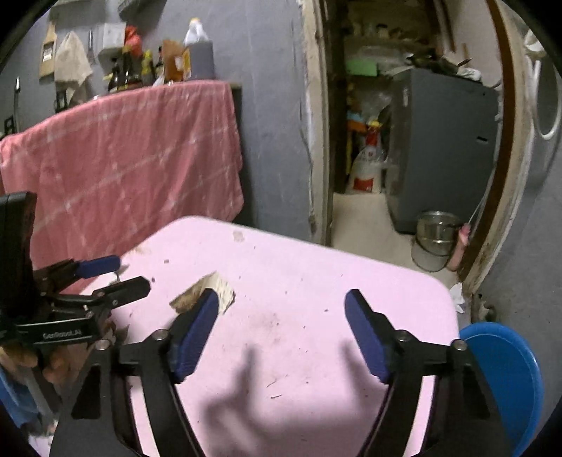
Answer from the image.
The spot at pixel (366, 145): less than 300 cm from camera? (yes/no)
yes
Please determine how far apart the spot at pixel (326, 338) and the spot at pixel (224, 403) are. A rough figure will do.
10 cm
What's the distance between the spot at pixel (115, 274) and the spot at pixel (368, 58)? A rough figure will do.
191 cm
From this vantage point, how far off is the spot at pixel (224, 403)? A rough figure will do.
13 cm
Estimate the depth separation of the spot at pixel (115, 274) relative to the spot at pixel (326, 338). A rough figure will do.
7 cm
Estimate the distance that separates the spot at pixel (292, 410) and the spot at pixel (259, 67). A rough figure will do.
74 cm
